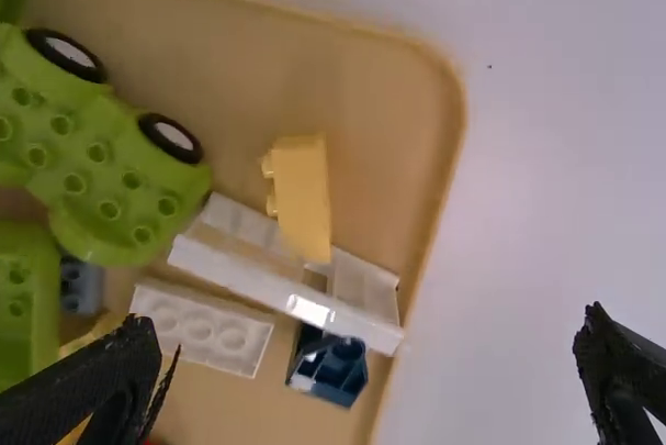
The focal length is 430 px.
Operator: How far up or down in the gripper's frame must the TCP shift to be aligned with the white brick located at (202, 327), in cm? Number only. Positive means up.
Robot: -7.9
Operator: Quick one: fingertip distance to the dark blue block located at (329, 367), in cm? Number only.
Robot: 10.5
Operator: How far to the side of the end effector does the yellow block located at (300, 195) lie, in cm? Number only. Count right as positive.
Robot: -2.5
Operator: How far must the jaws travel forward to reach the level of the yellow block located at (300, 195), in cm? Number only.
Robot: 8.3
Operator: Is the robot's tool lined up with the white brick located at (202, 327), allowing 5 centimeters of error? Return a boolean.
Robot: false
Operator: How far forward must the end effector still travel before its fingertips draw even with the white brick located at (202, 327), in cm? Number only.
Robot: 8.4
